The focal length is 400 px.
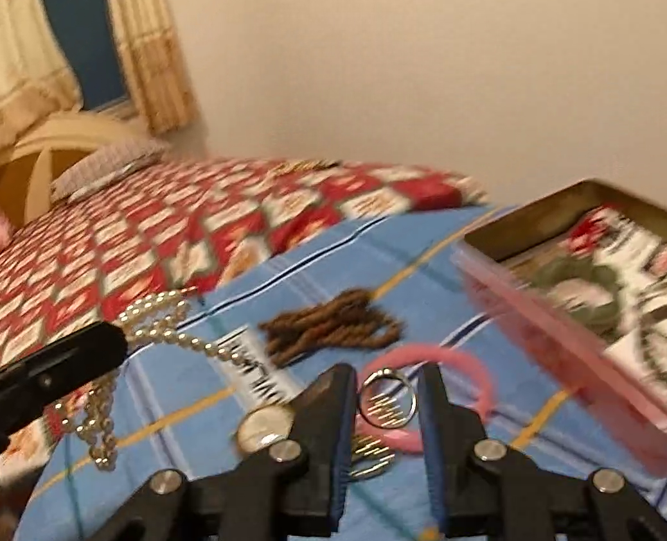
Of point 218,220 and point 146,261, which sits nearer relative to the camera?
point 146,261

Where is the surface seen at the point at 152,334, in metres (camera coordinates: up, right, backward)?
(-0.024, -0.069, -0.138)

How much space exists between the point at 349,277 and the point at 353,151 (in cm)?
162.4

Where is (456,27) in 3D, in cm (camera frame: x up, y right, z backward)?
(85.5, 40.3, -113.9)

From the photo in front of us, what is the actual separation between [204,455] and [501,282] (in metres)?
0.20

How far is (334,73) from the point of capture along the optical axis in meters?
1.66

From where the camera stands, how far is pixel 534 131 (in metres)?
1.14

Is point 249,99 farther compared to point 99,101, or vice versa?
point 249,99

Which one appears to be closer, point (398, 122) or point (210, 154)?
point (398, 122)

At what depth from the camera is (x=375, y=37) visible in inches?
54.91

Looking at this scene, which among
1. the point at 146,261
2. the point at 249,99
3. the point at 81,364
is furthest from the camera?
the point at 249,99

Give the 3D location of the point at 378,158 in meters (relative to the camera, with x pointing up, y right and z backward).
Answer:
(0.512, 0.200, -1.747)

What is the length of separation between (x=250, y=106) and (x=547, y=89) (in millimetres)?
1711

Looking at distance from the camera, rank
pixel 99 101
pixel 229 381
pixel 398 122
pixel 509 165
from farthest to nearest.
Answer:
1. pixel 99 101
2. pixel 398 122
3. pixel 509 165
4. pixel 229 381

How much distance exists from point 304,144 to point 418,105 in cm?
80.8

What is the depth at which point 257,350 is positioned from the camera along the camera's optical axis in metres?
0.27

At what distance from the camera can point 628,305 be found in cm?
20.3

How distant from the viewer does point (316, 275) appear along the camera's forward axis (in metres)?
0.33

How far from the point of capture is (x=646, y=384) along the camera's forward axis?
0.383ft

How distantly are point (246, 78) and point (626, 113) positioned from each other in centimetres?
198.3

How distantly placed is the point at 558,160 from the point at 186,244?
3.918 ft

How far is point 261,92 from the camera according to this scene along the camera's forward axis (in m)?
2.11

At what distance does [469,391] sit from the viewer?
20.0 cm
